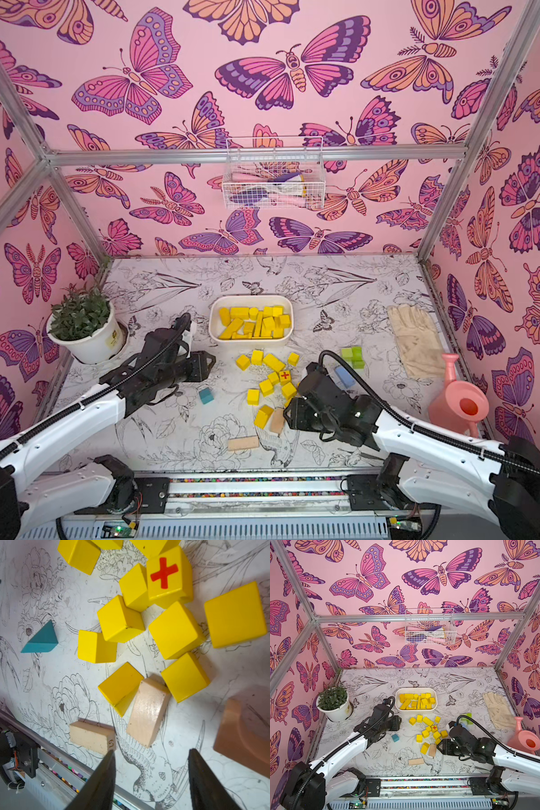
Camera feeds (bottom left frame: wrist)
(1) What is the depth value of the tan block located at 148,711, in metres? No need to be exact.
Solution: 0.15 m
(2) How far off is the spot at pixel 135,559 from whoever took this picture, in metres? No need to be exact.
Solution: 0.16 m
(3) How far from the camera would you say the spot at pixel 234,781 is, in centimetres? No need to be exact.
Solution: 12 cm
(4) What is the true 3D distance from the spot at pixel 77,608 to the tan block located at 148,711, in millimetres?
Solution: 167 mm
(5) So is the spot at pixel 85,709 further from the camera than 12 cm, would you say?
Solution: Yes
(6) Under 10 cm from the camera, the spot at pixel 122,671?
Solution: No
